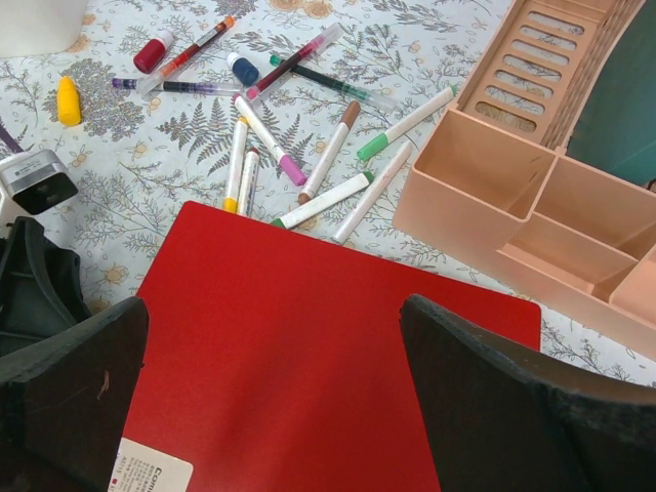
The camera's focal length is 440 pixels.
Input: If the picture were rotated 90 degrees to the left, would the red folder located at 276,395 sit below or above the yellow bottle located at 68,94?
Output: above
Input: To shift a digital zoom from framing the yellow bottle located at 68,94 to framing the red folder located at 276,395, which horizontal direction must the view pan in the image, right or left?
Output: right
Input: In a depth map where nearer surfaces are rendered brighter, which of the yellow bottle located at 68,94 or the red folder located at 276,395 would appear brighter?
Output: the red folder
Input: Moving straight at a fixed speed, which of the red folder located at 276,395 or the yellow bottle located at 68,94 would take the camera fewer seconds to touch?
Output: the red folder
